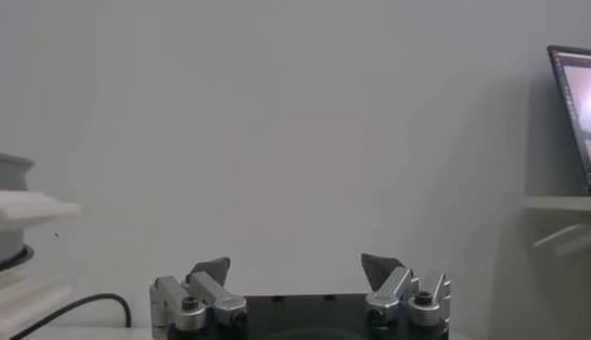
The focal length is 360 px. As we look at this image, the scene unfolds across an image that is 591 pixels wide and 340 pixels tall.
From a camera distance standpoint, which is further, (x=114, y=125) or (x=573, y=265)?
(x=573, y=265)

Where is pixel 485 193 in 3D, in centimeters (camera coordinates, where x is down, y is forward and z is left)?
(4.6, 68.2, -36.0)

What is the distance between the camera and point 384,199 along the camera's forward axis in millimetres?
643

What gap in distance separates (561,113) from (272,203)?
598mm

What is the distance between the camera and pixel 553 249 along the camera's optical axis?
2.293ft

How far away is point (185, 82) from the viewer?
580 millimetres

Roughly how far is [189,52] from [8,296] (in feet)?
1.480

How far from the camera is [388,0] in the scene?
65.0 cm

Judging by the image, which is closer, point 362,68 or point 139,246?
point 139,246

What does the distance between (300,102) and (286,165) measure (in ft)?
0.361

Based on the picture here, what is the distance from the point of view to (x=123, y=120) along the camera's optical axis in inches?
22.14

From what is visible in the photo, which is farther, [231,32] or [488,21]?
[488,21]

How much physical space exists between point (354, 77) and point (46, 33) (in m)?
0.497

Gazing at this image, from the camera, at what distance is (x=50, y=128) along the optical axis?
1.783 feet

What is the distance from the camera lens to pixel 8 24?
0.538 m

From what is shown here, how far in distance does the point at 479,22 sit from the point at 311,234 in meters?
0.505

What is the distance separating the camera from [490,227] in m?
0.680

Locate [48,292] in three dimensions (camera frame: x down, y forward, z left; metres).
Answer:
(0.087, 0.243, 0.175)

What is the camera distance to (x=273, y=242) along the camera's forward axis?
1.959ft

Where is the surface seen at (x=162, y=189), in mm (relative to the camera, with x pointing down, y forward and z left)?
(32, 569, 215)

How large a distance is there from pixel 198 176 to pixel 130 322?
0.251m
